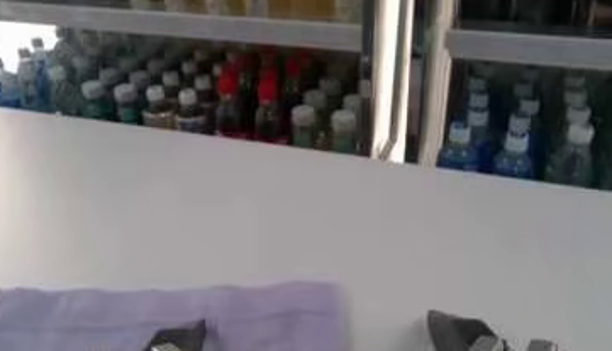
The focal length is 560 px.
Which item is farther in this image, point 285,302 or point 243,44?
point 243,44

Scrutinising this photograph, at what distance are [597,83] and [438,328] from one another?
0.834 m

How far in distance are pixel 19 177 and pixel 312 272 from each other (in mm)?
200

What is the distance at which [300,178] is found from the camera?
0.322 meters

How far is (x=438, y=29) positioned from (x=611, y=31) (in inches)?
8.41

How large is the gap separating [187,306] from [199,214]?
6.9cm

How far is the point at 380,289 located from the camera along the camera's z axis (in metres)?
0.242

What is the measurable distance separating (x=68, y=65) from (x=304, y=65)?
479mm

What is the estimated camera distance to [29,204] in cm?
31.2

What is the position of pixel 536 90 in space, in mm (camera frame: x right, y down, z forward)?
(390, -142, 958)

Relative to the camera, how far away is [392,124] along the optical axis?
0.763 metres

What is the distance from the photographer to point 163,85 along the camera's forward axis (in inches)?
41.68

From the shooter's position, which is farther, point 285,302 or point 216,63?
point 216,63

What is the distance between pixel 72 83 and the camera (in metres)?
1.106

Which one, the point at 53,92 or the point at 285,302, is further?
the point at 53,92

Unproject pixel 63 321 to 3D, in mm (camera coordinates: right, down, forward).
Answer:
(-102, 62, 233)

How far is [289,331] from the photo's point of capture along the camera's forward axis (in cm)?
22.3

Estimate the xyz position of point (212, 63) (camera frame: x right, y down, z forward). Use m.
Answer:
(-0.185, -0.220, 1.130)

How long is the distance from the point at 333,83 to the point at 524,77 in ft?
1.084

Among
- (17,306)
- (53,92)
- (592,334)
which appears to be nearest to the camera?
(592,334)

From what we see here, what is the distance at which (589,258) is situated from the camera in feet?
0.826

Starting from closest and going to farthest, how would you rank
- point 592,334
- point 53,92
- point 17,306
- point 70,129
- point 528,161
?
point 592,334 < point 17,306 < point 70,129 < point 528,161 < point 53,92

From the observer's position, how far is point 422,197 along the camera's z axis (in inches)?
11.77
